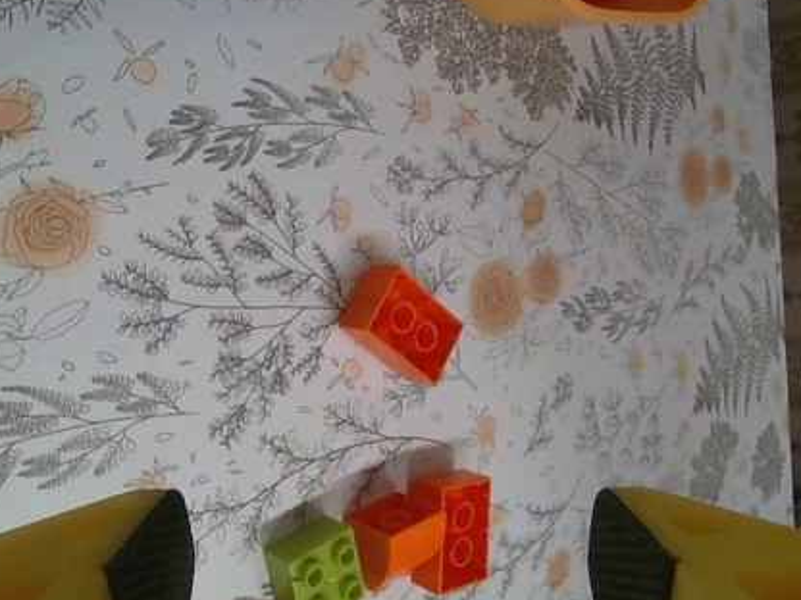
**Question:** In the real world, how wide is the lone orange brick @ <399, 322>? Report lengths in cm. Digits only.
**Answer:** 3.4

**Question:** How long is the lone orange brick @ <399, 322> at its longest point? Report lengths in cm. Digits only.
**Answer:** 5.3

**Question:** What depth does the camera see the green brick @ <316, 570> at? Report lengths in cm. Digits only.
**Answer:** 28.8

